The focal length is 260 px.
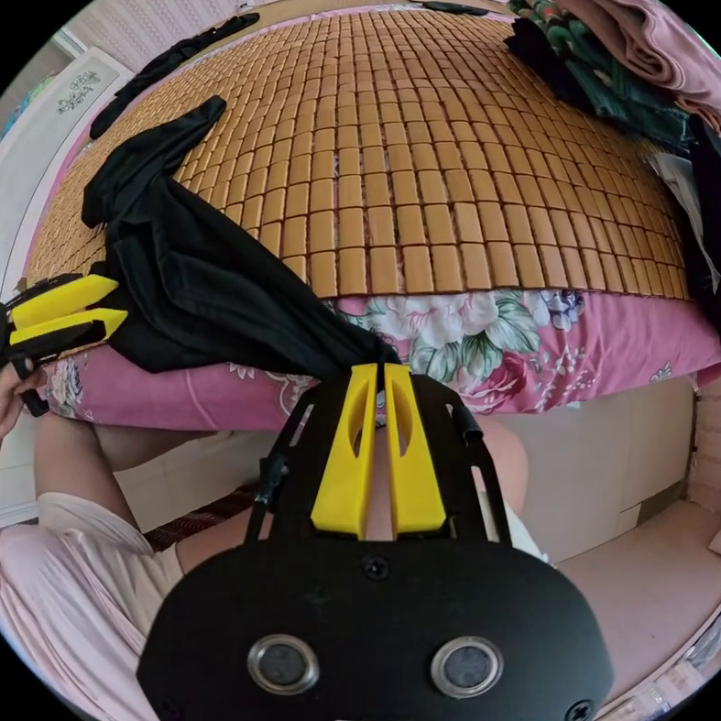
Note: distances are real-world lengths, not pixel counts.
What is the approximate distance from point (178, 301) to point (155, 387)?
109 mm

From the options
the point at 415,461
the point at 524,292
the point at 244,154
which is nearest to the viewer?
the point at 415,461

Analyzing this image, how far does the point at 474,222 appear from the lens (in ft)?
0.594

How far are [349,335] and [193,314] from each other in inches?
5.35

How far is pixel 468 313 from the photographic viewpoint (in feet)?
0.599

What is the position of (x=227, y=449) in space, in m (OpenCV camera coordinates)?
(-0.481, 0.315, 0.831)

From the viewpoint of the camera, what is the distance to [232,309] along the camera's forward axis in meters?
0.186

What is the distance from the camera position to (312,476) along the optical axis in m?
0.069

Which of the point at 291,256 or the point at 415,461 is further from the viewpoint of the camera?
the point at 291,256

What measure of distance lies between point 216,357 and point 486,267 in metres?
0.233

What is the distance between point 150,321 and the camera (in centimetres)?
19.6

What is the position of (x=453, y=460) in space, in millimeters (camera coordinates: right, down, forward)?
(28, 30, 71)

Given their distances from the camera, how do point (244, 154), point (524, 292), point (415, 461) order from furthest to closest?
point (244, 154)
point (524, 292)
point (415, 461)

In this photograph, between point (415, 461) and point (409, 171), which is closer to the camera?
point (415, 461)

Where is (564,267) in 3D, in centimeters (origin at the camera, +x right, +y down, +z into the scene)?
(17.1, -8.0, 16.7)

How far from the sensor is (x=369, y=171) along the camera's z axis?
0.197 metres

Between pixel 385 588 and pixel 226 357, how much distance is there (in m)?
0.206

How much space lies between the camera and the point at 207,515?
1.436ft

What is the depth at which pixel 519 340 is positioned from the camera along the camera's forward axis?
176 millimetres

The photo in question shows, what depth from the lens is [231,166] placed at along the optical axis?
226 millimetres

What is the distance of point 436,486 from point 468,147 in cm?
28.2

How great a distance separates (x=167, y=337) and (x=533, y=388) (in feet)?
1.068

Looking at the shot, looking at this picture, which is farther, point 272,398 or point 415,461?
point 272,398
